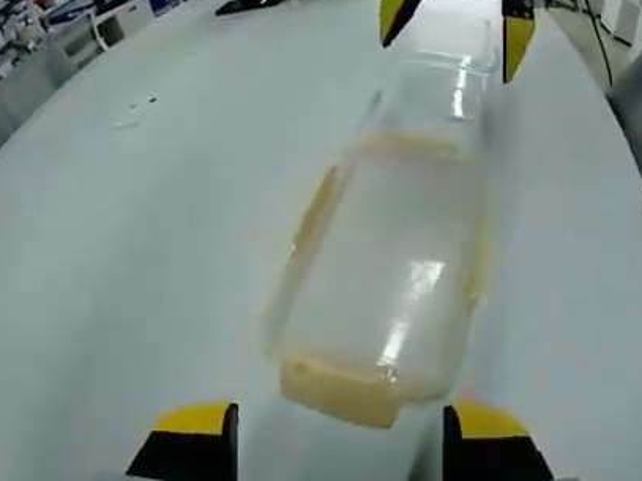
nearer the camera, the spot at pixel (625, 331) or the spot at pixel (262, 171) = The spot at pixel (625, 331)
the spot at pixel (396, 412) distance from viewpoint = 14.8 cm
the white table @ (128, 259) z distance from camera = 23.0 cm
